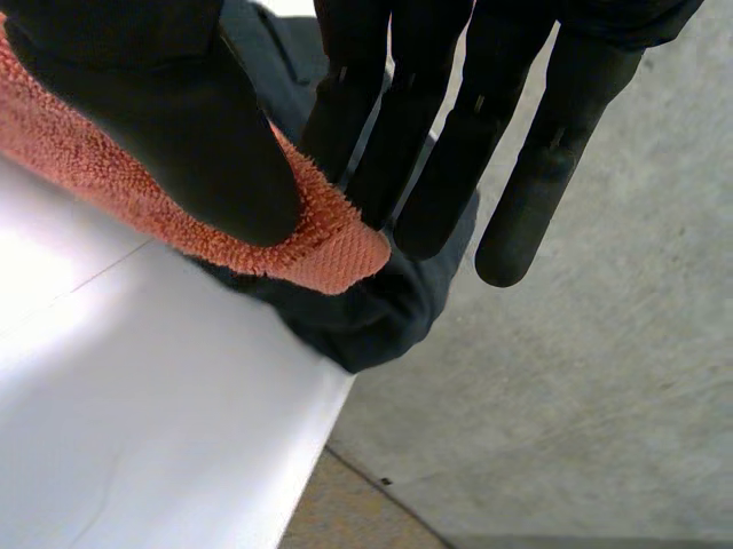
Input: In this picture, how far from the camera is the surface at column 260, row 394 (millimetres)?
Output: 216
Input: Which has the larger depth value, the surface at column 188, row 287 or the surface at column 322, row 148?
Output: surface at column 188, row 287
Input: depth from camera for the surface at column 593, row 378
Give it in millimetres.
Output: 759
Input: Depth estimate for the surface at column 580, row 239, please. Give it in millimetres.
Output: 648
Input: Give me the depth of the surface at column 455, row 185. Give it in millimetres.
Output: 125
